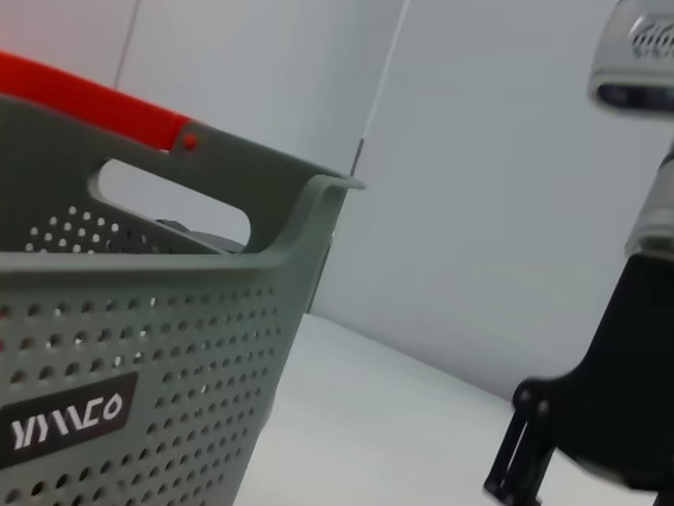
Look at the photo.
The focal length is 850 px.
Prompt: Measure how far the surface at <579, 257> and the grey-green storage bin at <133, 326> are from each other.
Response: 66.0 cm

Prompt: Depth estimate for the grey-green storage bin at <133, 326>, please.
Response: 28.4 cm

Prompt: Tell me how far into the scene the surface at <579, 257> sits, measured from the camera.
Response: 86.5 cm

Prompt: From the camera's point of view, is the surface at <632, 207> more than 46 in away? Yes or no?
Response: No

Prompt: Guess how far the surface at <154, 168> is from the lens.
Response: 48.9 cm

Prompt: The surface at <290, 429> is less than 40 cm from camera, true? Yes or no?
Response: No

